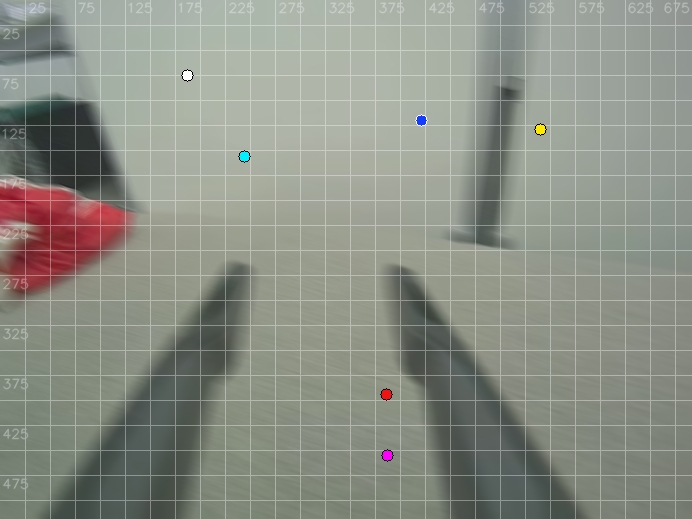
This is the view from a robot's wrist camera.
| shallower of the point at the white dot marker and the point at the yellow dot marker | the point at the yellow dot marker |
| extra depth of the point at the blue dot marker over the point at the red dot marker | 15.5 inches |
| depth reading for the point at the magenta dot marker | 7.7 inches |
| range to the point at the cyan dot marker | 32.0 inches |
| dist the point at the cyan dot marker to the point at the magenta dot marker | 29.8 inches |
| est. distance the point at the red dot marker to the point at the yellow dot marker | 20.5 inches |
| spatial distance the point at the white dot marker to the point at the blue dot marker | 21.0 inches |
